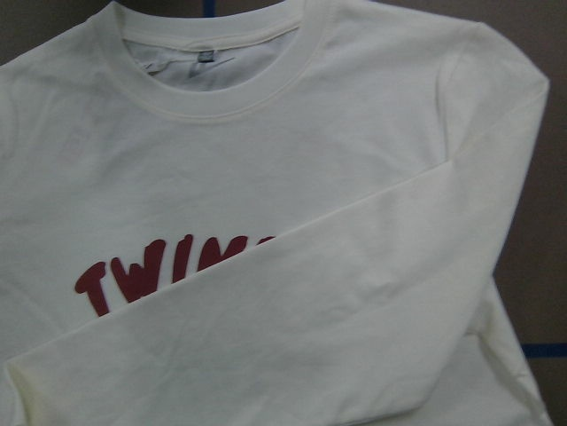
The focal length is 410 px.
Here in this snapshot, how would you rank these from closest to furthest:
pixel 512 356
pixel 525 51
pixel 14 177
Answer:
pixel 512 356 → pixel 525 51 → pixel 14 177

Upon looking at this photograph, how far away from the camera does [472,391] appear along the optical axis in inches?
11.40

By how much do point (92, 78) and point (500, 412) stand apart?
0.410 metres

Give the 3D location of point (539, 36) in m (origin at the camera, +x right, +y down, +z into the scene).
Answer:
(0.193, -0.132, 0.309)

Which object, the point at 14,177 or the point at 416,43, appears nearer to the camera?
the point at 416,43

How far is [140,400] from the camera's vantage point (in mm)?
316

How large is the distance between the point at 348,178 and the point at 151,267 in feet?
0.559

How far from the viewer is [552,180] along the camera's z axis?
0.981ft

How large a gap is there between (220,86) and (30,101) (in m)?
0.168

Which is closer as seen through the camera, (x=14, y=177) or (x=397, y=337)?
(x=397, y=337)

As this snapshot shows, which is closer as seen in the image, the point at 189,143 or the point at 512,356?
the point at 512,356

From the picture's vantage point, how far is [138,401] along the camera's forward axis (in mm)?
317

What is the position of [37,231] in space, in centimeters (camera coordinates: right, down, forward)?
(-20.7, 1.6, 34.2)

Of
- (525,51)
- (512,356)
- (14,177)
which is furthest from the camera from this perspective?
(14,177)

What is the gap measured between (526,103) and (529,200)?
0.071m

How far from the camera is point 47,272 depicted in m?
0.338

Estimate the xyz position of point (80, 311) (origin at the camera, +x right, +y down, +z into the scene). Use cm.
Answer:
(-16.5, 8.1, 33.1)

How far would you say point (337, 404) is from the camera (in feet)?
0.980

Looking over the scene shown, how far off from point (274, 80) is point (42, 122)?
202mm

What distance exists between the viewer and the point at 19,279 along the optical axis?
34.0cm

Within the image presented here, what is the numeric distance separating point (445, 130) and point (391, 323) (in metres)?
0.150

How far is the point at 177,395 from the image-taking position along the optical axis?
314mm

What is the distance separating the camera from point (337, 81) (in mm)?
324
